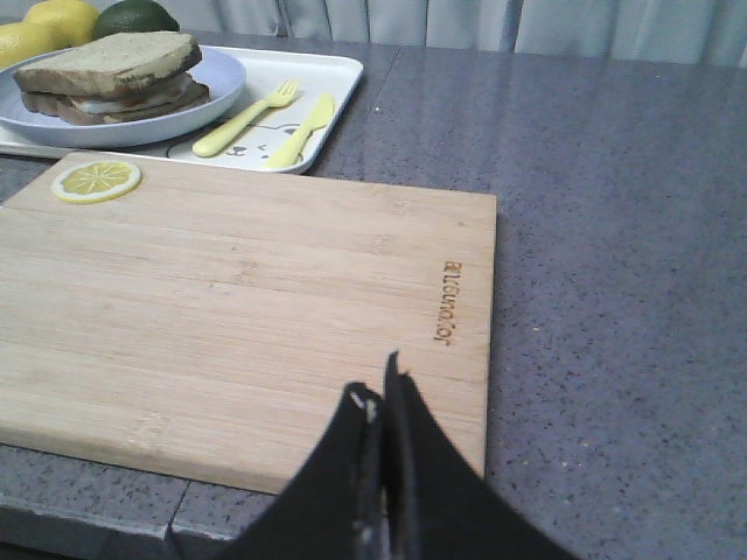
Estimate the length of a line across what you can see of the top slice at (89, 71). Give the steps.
Real span ≈ 15.0 cm
Edges: (24, 90), (196, 43)
Span in the image = √((196 - 24)² + (90 - 43)²) = 178 px
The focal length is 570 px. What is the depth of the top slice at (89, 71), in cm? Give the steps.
Distance from the camera = focal length × real span / span in the image = 570 × 15.0 / 178 = 48.0 cm
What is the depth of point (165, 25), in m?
0.617
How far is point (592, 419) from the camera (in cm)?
27.7
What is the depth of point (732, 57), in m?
0.663
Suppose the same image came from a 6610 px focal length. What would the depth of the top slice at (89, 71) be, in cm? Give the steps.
Distance from the camera = focal length × real span / span in the image = 6610 × 15.0 / 178 = 557.0 cm
